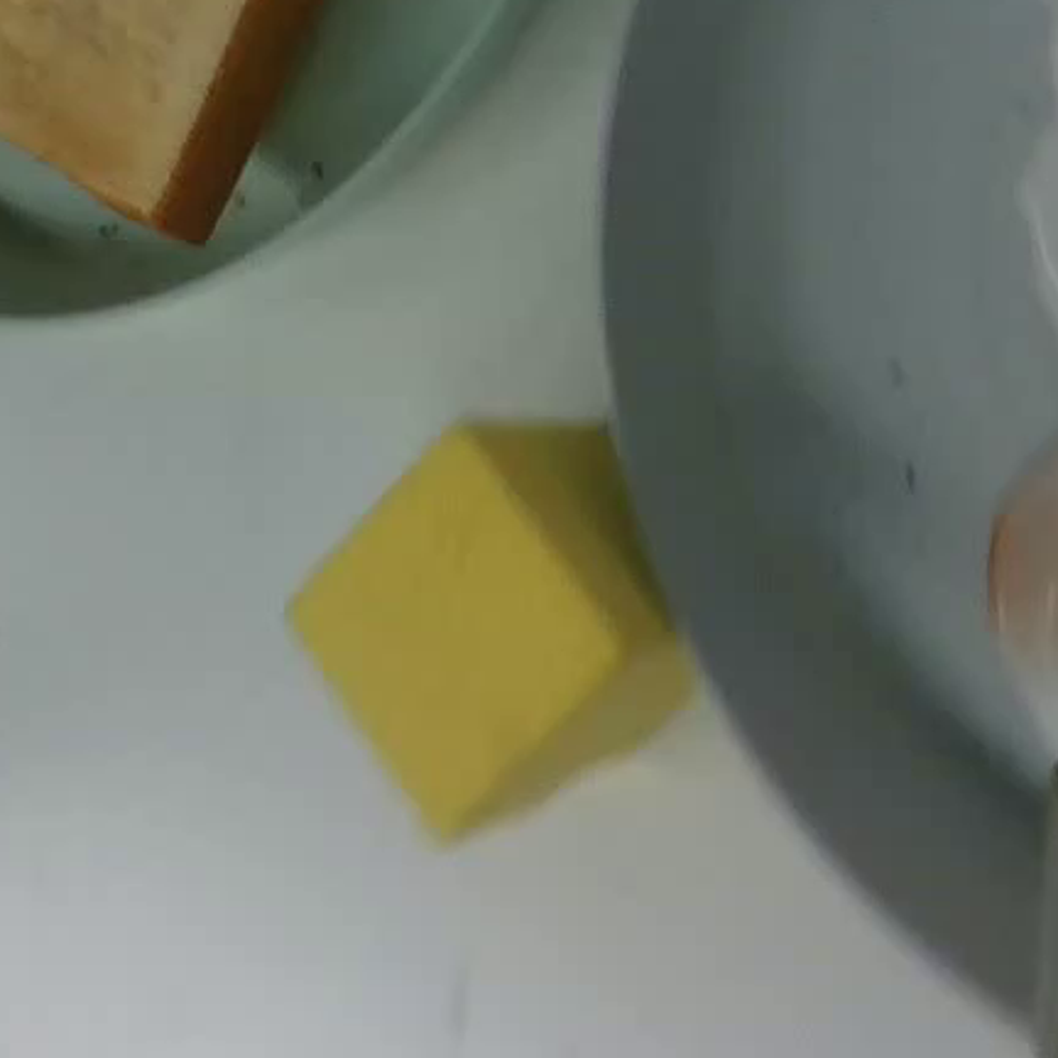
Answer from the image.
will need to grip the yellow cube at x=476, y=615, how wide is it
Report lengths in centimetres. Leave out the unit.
4.2

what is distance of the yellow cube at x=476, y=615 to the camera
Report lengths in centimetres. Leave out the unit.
27.0

